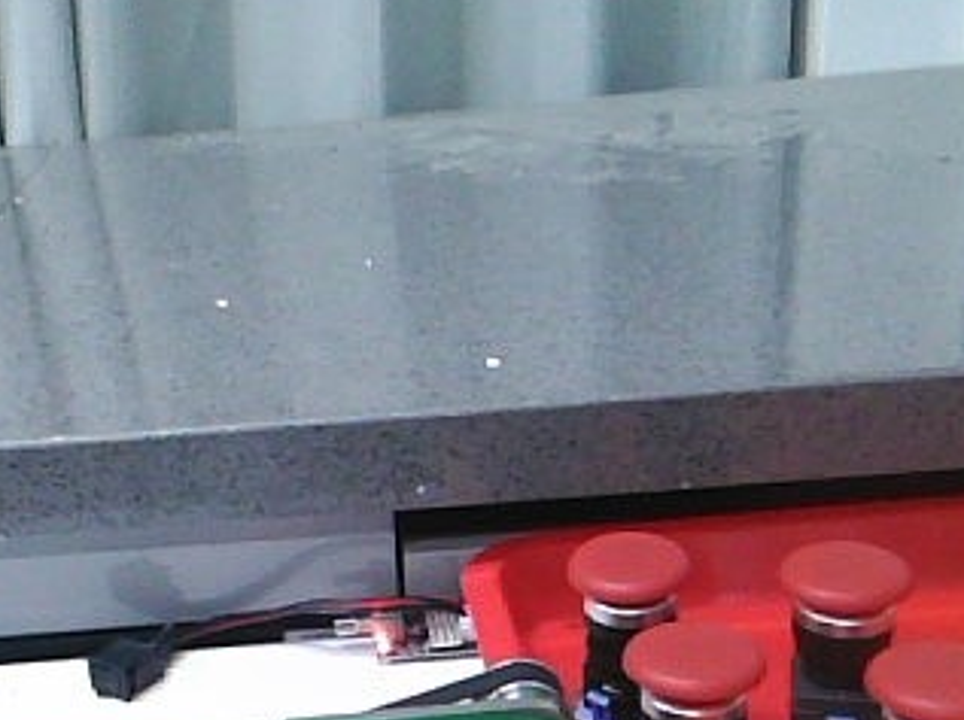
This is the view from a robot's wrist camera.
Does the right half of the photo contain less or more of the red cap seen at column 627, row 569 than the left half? more
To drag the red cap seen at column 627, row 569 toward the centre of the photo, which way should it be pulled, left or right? left
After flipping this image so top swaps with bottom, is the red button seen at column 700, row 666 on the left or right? right
